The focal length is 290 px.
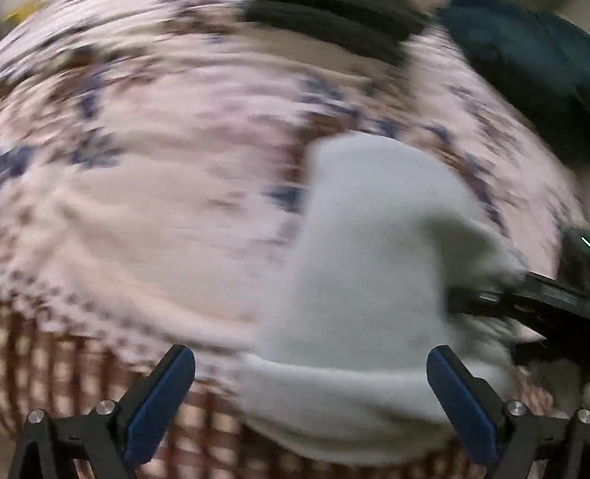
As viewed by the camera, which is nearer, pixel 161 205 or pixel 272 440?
pixel 272 440

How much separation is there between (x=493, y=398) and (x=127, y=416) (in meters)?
0.11

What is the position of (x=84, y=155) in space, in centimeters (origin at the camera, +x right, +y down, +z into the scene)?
(-22.7, -9.6, 24.0)

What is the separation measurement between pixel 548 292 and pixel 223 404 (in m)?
0.26

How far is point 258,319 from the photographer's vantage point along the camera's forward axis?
238mm

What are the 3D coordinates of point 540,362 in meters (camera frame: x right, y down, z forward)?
(0.176, 0.084, 0.135)

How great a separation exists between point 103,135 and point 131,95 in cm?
6.6

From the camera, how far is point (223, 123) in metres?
0.29

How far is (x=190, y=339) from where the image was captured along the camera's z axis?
0.22m

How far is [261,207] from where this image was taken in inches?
10.82

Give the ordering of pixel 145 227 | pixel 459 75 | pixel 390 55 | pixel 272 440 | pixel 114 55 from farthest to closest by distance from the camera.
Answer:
pixel 459 75
pixel 390 55
pixel 114 55
pixel 145 227
pixel 272 440

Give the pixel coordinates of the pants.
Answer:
(368,283)

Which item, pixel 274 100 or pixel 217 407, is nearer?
pixel 217 407

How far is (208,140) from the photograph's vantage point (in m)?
0.28

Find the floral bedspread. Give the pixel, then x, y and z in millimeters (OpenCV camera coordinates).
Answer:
[120,208], at (-164, -32, 235)

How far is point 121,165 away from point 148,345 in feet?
0.58

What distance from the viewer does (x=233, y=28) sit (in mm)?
361

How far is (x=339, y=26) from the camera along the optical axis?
1.258 feet

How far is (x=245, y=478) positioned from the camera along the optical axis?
0.578ft
